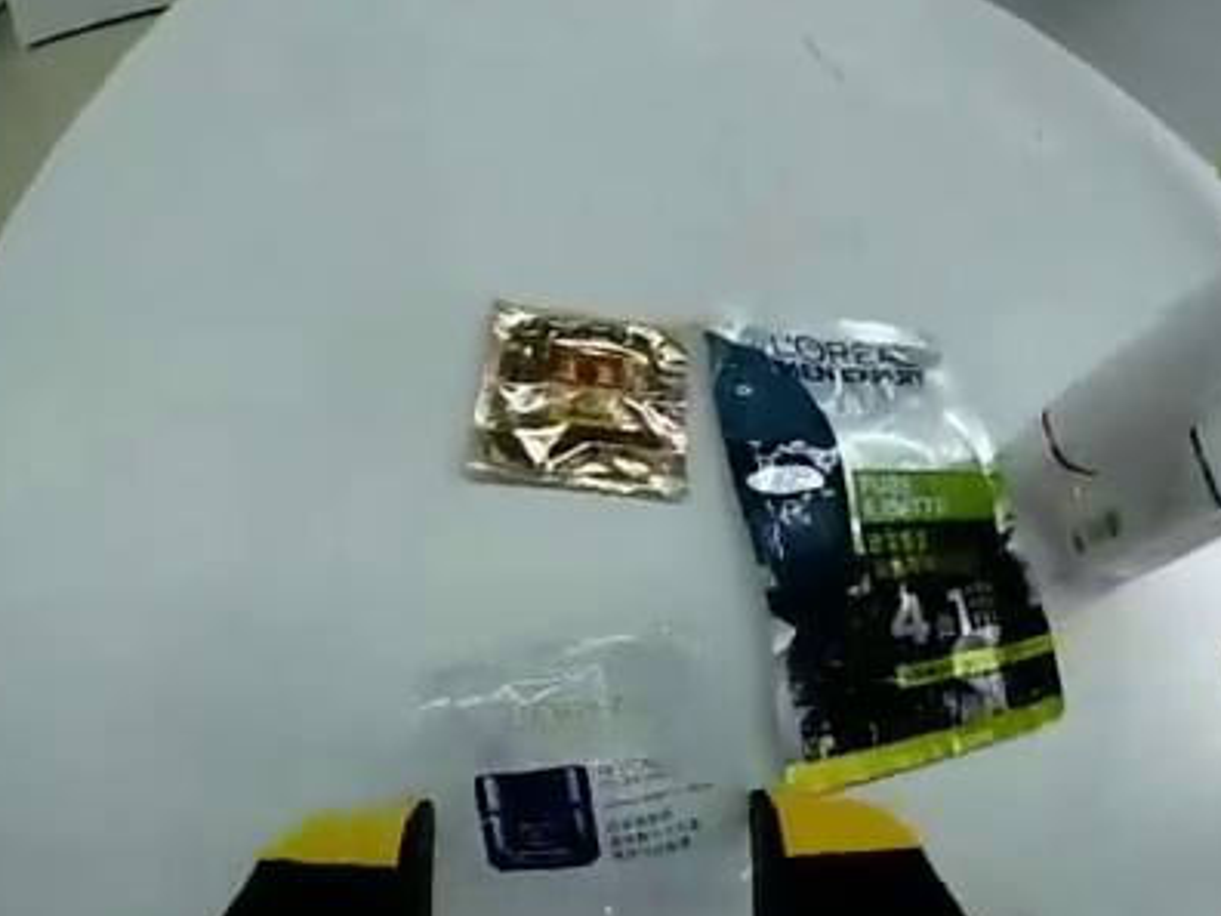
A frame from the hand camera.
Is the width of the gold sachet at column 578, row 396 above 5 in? No.
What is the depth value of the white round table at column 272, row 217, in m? Close to 0.206 m.
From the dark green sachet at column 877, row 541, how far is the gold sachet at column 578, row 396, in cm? Close to 10.3 cm.
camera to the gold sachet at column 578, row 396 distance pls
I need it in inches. The gold sachet at column 578, row 396 sits about 7.6 in away.
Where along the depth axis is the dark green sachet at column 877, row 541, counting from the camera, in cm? About 18.8 cm.
